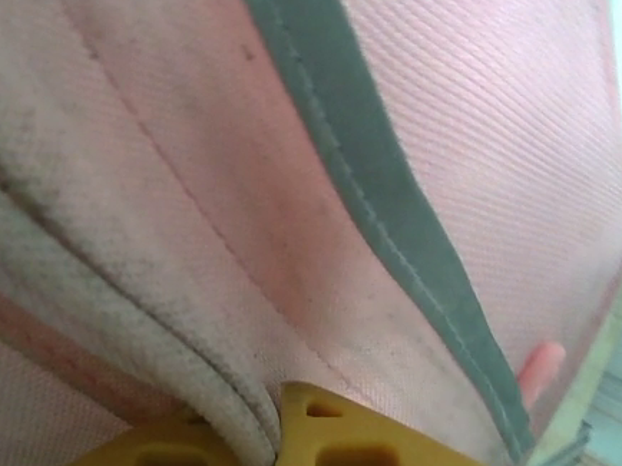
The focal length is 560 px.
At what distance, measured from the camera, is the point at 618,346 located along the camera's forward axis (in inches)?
29.04

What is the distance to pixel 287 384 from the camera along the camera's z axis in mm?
91

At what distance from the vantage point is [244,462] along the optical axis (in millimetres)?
68

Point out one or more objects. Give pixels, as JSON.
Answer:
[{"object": "bag", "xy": [477, 55]}, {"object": "grey-green trim band", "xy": [377, 197]}]

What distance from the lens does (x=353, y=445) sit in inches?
2.92

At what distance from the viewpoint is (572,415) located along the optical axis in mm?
643

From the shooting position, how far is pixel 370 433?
76 mm

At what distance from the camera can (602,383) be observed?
749 millimetres
